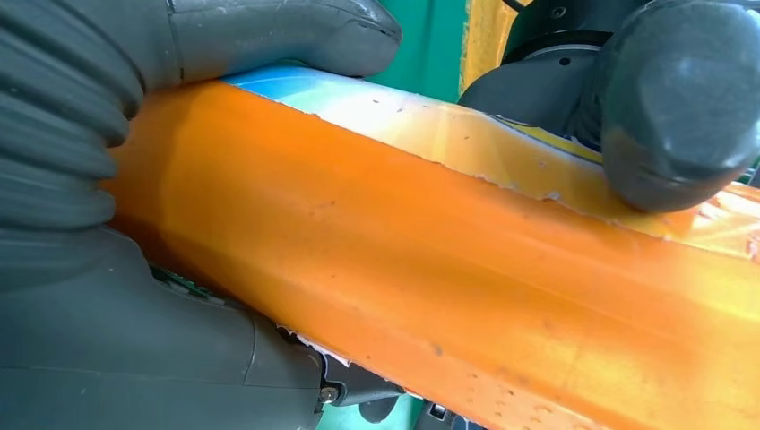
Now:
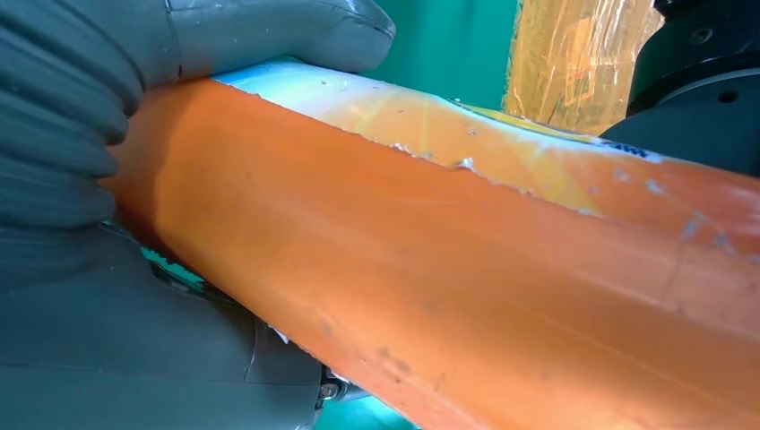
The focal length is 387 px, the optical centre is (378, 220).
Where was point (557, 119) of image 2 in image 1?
hidden
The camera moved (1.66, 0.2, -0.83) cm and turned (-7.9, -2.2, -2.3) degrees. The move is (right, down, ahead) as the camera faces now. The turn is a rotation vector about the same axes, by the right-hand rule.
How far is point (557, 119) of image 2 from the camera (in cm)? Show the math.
Match in image 1: hidden, so can't triangulate
Estimated depth: about 42.4 cm
